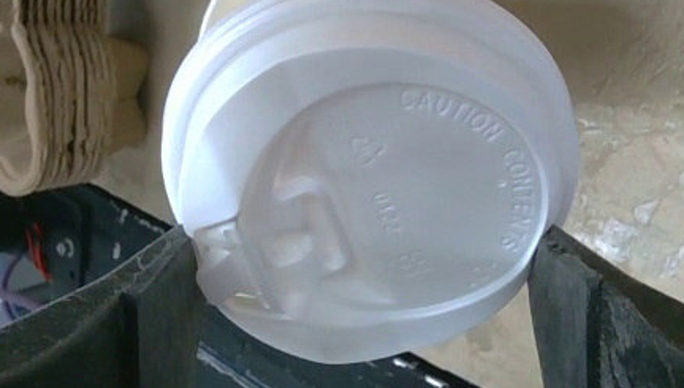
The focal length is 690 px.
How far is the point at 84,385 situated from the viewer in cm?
8.9

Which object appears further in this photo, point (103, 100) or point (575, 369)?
point (103, 100)

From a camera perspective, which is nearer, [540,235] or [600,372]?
[600,372]

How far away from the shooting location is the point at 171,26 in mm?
418

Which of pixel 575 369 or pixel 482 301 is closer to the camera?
pixel 575 369

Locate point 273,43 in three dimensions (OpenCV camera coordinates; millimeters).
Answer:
(-12, -26, 119)

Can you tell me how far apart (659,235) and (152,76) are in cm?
31.5

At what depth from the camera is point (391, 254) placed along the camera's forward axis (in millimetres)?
143

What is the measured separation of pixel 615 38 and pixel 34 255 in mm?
471

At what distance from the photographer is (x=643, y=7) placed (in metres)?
0.239

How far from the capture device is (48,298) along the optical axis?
0.568 m

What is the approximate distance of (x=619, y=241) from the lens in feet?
0.853

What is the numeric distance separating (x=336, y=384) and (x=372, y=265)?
0.793ft

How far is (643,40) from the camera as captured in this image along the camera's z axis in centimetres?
24.2

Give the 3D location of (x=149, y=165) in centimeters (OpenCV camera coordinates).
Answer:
(-12.6, -1.9, 45.8)

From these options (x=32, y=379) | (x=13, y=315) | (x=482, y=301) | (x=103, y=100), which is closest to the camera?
(x=32, y=379)

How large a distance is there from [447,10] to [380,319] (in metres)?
0.069

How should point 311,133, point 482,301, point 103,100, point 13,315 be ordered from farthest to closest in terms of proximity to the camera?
1. point 13,315
2. point 103,100
3. point 482,301
4. point 311,133

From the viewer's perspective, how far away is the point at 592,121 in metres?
0.259

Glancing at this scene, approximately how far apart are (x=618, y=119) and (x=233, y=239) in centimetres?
17.5

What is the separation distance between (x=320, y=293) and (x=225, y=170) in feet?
0.119

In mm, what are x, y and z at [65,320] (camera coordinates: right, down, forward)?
(-37, 17, 94)

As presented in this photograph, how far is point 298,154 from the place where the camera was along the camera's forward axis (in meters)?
0.129
